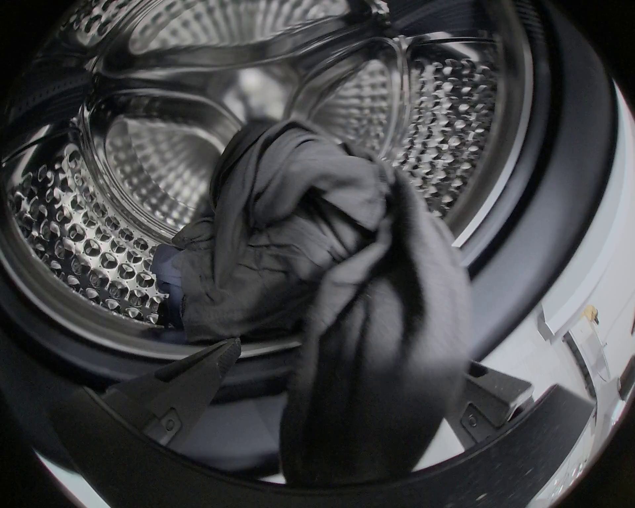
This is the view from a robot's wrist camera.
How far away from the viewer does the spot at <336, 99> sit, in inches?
~7.5 inches

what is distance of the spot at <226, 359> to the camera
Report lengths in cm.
~7.5 centimeters

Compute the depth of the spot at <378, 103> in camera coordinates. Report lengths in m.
~0.222 meters

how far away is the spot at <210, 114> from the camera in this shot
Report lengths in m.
~0.146 meters

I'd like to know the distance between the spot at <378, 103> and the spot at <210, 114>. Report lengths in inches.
~10.2 inches

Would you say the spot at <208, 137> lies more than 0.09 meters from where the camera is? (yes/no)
Yes

